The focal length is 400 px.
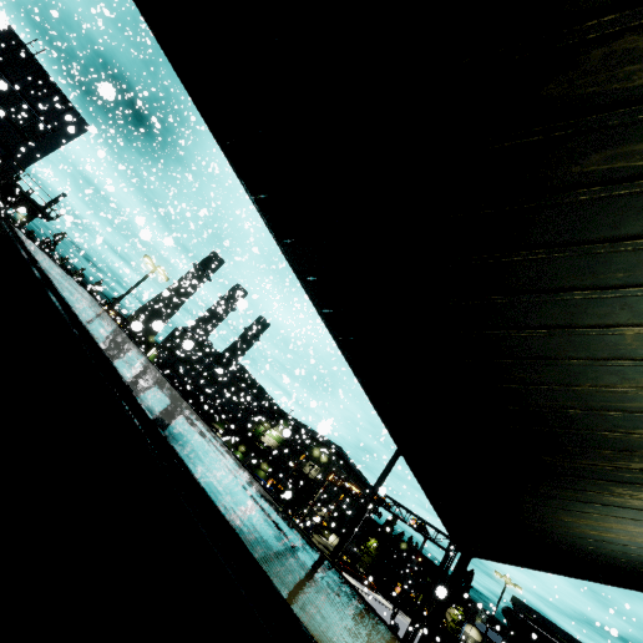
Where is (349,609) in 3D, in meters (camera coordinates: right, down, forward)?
(0.23, 2.17, 3.07)

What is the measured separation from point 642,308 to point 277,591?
10.9 ft

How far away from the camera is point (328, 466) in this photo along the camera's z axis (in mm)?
69867

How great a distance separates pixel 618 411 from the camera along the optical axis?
412 cm

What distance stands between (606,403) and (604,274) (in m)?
1.91

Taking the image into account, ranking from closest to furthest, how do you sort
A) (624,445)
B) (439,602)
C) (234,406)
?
(624,445) → (439,602) → (234,406)

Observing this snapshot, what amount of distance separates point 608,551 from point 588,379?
600cm

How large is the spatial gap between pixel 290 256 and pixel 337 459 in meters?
72.2

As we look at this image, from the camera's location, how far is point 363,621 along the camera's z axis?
3123 millimetres

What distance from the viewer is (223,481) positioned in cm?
341

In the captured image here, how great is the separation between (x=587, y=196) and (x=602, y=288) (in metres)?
0.89

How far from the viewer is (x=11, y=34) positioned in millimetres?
28399

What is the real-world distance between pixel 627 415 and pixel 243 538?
4181mm

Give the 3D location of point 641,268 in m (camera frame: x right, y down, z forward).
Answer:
(2.38, -0.40, 2.77)

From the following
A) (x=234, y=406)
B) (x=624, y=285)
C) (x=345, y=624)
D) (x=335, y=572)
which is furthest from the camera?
(x=234, y=406)

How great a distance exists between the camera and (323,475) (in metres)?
69.5

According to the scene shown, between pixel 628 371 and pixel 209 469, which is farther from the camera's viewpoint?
pixel 628 371

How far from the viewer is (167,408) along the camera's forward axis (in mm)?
4494

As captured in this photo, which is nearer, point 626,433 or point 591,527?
point 626,433

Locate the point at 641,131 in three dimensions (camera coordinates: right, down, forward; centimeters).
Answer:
(184, -110, 213)

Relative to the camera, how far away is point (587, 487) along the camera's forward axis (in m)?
5.69

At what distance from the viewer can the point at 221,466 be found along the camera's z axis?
13.1 feet

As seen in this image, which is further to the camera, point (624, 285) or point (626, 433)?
point (626, 433)
